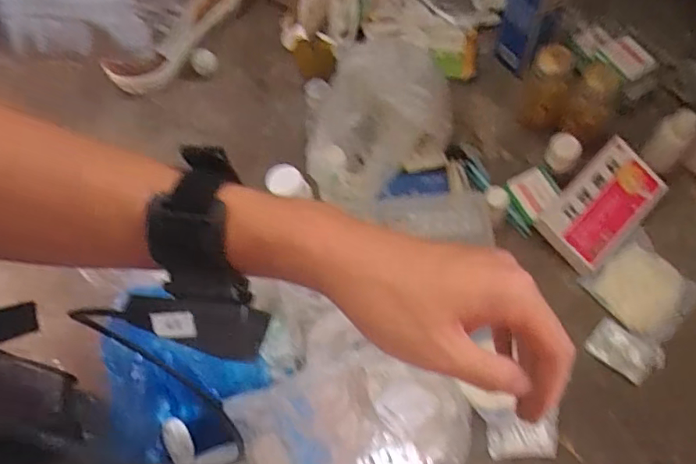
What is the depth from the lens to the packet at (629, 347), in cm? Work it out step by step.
Edges: (598, 324), (662, 367)
Physical span across the view ≈ 8.0 cm
Span in the image = √((662 - 598)² + (367 - 324)²) = 77 px
Focal length ≈ 510 px
Distance = focal length × physical span / span in the image = 510 × 8.0 / 77 = 53.0 cm
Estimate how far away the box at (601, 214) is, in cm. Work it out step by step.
Edges: (643, 161), (557, 252)
Physical span across the view ≈ 13.9 cm
Span in the image = √((643 - 557)² + (252 - 161)²) = 125 px
Distance = focal length × physical span / span in the image = 510 × 13.9 / 125 = 56.7 cm
